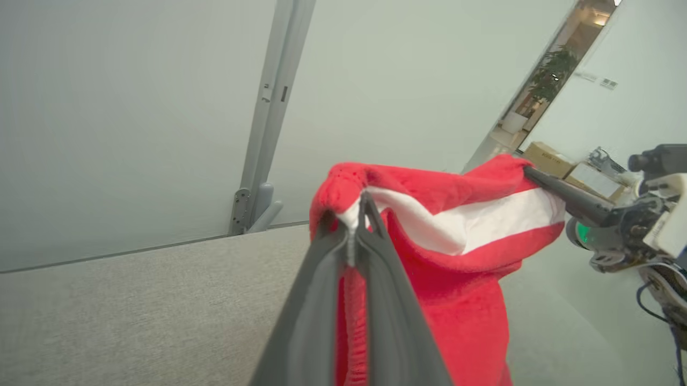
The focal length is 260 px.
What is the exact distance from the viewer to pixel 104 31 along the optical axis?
306mm

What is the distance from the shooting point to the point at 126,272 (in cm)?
24.7

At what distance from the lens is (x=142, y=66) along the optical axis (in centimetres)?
35.5

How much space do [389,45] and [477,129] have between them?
22.70 inches

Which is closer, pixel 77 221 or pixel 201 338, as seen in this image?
pixel 201 338

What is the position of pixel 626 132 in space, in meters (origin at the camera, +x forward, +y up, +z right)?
(2.391, 0.524, 2.743)

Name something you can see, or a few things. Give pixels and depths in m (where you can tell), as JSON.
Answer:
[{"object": "grey metal post", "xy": [268, 108], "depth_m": 0.498}, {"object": "pale wall", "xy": [108, 108], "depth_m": 0.364}, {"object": "white band", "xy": [483, 225]}, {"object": "potted plant", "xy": [550, 64]}]

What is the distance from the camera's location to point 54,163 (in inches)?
14.45

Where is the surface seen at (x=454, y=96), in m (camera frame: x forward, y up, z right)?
(0.771, 0.267, 0.330)

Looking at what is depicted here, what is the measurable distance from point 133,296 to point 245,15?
0.392 metres

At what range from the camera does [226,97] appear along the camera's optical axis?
0.448 metres

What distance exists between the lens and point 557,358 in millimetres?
373

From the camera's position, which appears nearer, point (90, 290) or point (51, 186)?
point (90, 290)

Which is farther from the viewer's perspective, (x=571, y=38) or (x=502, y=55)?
(x=571, y=38)

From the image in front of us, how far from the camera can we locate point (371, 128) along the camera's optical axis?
0.676 meters

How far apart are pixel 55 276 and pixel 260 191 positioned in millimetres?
393

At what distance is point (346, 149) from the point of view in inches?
26.58

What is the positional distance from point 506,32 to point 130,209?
1002 mm
